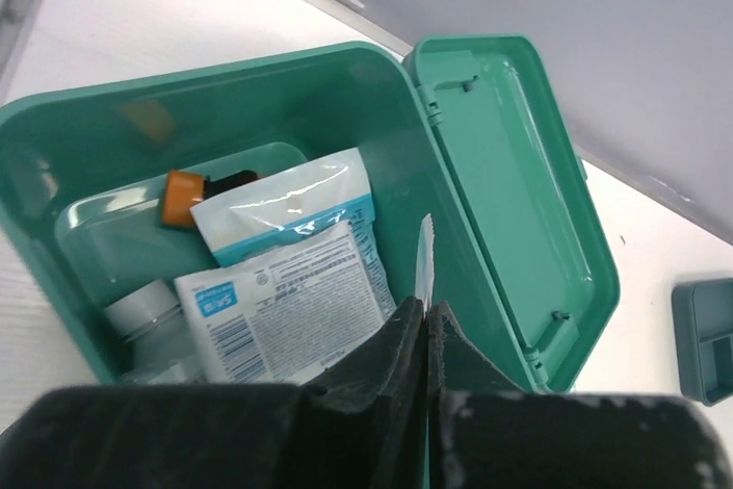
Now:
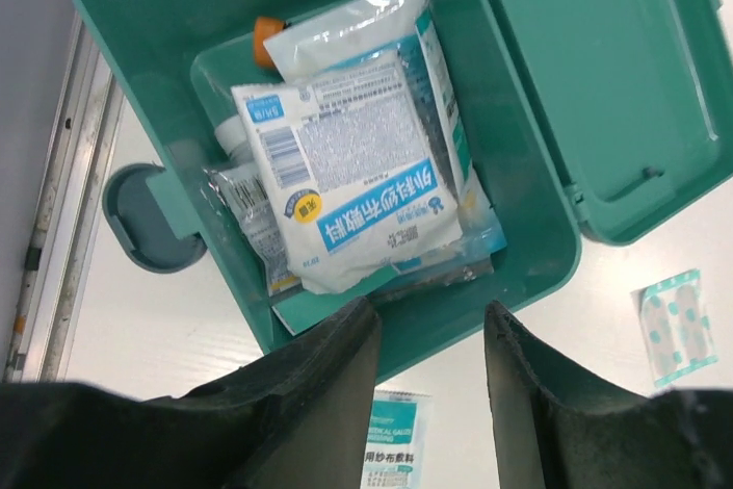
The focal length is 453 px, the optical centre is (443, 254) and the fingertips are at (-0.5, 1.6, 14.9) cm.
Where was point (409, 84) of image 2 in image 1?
[359, 252]
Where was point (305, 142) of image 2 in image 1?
[259, 329]
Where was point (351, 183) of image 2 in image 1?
[308, 366]
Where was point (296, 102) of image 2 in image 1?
[252, 286]
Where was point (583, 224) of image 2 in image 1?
[542, 386]
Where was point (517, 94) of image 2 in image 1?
[480, 265]
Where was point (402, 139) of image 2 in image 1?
[358, 311]
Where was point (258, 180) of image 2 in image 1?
[199, 381]
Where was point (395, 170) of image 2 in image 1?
[352, 344]
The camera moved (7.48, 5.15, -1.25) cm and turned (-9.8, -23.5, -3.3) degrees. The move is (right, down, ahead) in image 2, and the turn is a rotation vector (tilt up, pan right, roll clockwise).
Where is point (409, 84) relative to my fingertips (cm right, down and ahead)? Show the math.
Same point in image 1: (359, 252)
Lens distortion: small
Without the rotation = (359, 252) rotated by (9.8, 23.5, 3.3) degrees = (551, 173)
Disparity in x = 551 - 409 = 142 px
Pixels from centre = 551 - 443 = 108 px
Depth = (focal length · move right - pixels from centre · move ahead) / disparity = (453 · 7.48 - 108 · (-1.25)) / 142 = (3388.44 - (-135)) / 142 = 3523.44 / 142 = 24.8 cm
Right of the camera = (x - centre x) · depth / focal length = (409 - 443) · 24.8 / 453 = -1.9 cm
Down from the camera = (y - centre y) · depth / focal length = (84 - 254) · 24.8 / 453 = -9.3 cm
From the fingertips = (right, down, depth) - fingertips = (-1.9, -9.3, 24.8) - (-0.5, 1.6, 14.9) = (-1.4, -10.9, 9.9) cm
Between the fingers? no
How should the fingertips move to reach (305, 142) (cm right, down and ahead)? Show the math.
Same point in image 1: (259, 329)
Lens distortion: small
Without the rotation = (259, 329) rotated by (9.8, 23.5, 3.3) degrees = (454, 243)
Disparity in x = 454 - 305 = 149 px
Pixels from centre = 454 - 443 = 11 px
Depth = (focal length · move right - pixels from centre · move ahead) / disparity = (453 · 7.48 - 11 · (-1.25)) / 149 = (3388.44 - (-13.75)) / 149 = 3402.19 / 149 = 22.8 cm
Right of the camera = (x - centre x) · depth / focal length = (305 - 443) · 22.8 / 453 = -6.9 cm
Down from the camera = (y - centre y) · depth / focal length = (142 - 254) · 22.8 / 453 = -5.6 cm
From the fingertips = (right, down, depth) - fingertips = (-6.9, -5.6, 22.8) - (-0.5, 1.6, 14.9) = (-6.4, -7.2, 7.9) cm
Between the fingers? no
